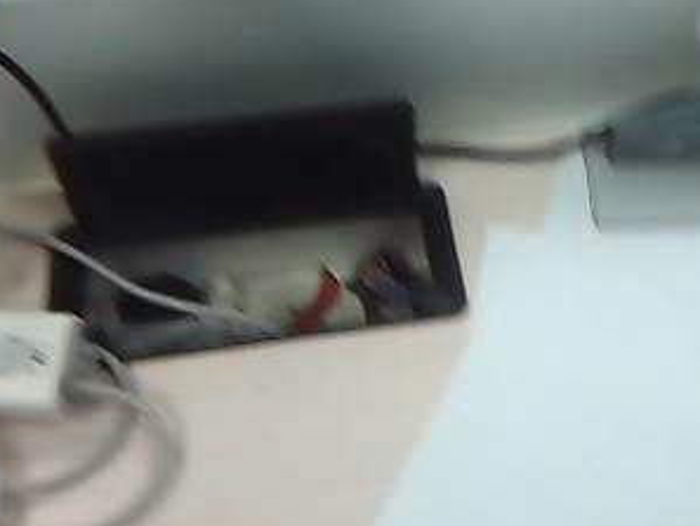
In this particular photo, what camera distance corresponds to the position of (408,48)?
2.287ft

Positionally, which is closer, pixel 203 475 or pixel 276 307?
pixel 203 475

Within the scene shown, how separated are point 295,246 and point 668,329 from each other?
25.4 centimetres

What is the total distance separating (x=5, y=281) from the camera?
0.71 m

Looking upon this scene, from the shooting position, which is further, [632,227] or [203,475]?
[632,227]

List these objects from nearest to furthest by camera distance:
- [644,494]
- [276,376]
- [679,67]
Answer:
[644,494]
[276,376]
[679,67]

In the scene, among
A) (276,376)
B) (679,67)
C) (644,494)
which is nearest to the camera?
(644,494)

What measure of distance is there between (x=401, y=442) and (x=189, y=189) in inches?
8.48

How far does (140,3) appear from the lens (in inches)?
25.11

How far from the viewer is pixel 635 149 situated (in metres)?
0.74

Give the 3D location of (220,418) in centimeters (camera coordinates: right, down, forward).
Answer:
(-7.6, 9.3, 66.3)

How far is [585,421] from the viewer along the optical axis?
64.2 centimetres

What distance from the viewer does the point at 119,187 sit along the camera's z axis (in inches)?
27.66

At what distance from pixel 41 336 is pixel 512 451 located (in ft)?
0.92

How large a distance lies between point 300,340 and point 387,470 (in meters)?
0.10

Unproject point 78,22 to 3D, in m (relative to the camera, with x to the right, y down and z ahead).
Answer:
(-0.156, -0.140, 0.643)

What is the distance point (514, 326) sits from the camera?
683 mm

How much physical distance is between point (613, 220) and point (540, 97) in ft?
0.34

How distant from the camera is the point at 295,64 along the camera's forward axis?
697 millimetres

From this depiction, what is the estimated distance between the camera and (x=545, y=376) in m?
0.66

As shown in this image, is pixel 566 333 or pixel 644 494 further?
pixel 566 333

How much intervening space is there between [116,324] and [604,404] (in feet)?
1.02

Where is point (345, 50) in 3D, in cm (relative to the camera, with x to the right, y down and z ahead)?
(-0.3, -13.7, 69.2)
